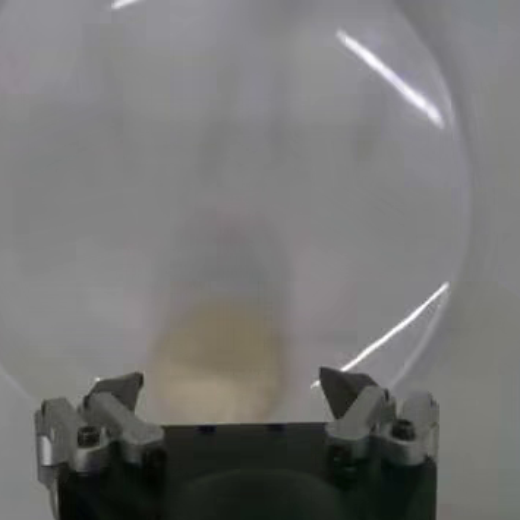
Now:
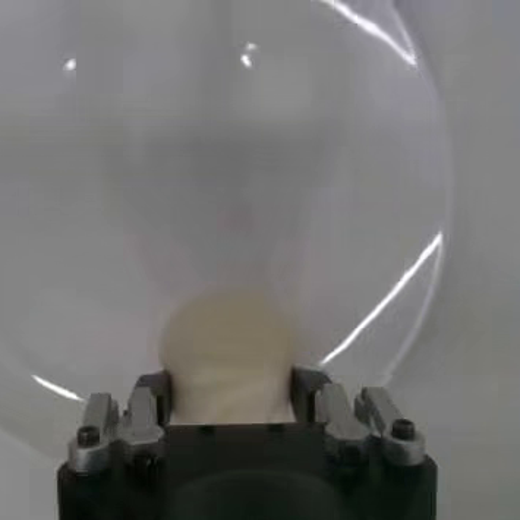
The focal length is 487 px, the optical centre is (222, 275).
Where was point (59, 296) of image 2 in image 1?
[96, 293]
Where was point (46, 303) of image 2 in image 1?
[84, 298]
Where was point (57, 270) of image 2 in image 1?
[97, 270]
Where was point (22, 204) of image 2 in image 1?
[74, 209]
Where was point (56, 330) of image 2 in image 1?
[90, 322]
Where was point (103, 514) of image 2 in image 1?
on the gripper
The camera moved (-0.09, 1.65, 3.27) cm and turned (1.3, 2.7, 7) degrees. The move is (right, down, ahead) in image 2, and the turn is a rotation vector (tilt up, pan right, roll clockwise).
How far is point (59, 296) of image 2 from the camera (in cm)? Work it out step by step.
In image 1: (96, 293)
Lens distortion: small
Without the rotation = (96, 293) rotated by (-1.3, -2.7, -7) degrees = (75, 321)
Disparity in y = 321 − 296 = 25 px
Pixels from centre = 321 − 275 = 46 px
Depth = (focal length × move down − pixels from centre × move ahead) / disparity = (487 × 1.65 − 46 × 3.27) / 25 = (803.55 − 150.42) / 25 = 653.13 / 25 = 26.1 cm
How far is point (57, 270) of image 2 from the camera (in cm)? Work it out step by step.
In image 1: (97, 270)
Lens distortion: small
Without the rotation = (97, 270) rotated by (-1.3, -2.7, -7) degrees = (73, 298)
Disparity in y = 298 − 270 = 28 px
Pixels from centre = 298 − 275 = 23 px
Depth = (focal length × move down − pixels from centre × move ahead) / disparity = (487 × 1.65 − 23 × 3.27) / 28 = (803.55 − 75.21) / 28 = 728.34 / 28 = 26.0 cm
